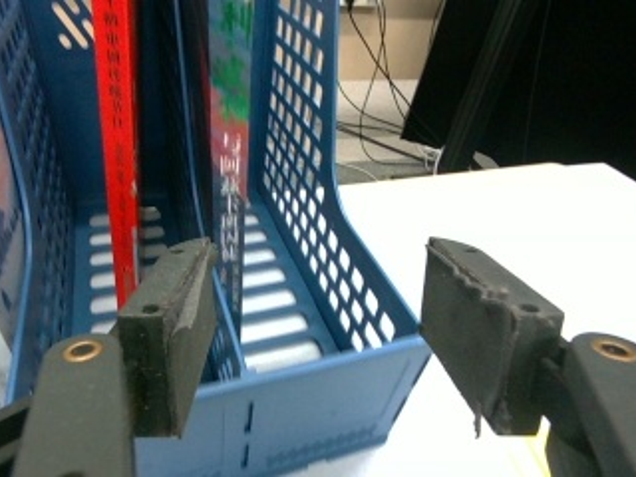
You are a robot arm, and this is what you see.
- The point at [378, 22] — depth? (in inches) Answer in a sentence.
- From where the picture was taken, the point at [378, 22] is about 61.2 inches away.
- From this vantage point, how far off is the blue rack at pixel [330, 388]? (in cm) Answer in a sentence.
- Measured from the camera, the blue rack at pixel [330, 388] is 18.2 centimeters away.
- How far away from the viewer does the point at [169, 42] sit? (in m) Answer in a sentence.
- The depth of the point at [169, 42] is 0.234 meters.
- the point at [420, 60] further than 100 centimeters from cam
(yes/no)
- Yes.
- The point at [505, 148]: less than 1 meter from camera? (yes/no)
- No.
